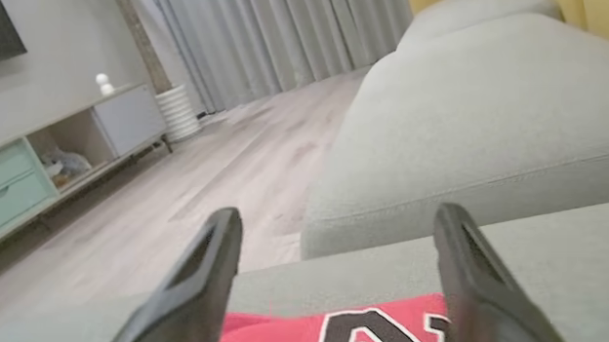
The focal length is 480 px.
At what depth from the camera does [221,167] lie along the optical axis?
236.9 centimetres

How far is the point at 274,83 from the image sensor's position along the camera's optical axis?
385.5 cm

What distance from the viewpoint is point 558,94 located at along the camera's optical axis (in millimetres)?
626

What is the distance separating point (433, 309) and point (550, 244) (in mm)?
130

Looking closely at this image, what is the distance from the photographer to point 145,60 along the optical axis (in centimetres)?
337.1

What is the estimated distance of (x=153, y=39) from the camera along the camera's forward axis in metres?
3.72

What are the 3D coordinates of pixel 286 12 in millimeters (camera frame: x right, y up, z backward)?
(-130, 1180, -3618)

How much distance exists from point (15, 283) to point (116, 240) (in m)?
0.41

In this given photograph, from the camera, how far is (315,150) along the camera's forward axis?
2.05 m

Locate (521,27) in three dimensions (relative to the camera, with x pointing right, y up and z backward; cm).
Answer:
(51.6, 34.1, -112.1)

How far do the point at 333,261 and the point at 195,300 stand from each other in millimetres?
353

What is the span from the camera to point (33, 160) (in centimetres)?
226.5

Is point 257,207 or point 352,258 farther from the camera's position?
point 257,207

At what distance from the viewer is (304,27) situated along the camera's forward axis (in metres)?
3.62

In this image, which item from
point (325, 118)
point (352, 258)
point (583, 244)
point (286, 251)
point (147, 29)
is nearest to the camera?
point (583, 244)

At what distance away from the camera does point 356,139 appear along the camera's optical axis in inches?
30.90

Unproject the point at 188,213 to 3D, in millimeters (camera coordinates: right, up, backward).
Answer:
(-453, -170, -1923)

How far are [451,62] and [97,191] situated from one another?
7.952ft

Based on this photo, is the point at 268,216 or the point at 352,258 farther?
the point at 268,216

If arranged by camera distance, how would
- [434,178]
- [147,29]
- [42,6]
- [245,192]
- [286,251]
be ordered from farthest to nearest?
1. [147,29]
2. [42,6]
3. [245,192]
4. [286,251]
5. [434,178]

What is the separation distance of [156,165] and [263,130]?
0.70 m

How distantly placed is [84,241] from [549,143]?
1.98 m

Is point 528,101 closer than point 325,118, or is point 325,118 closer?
point 528,101
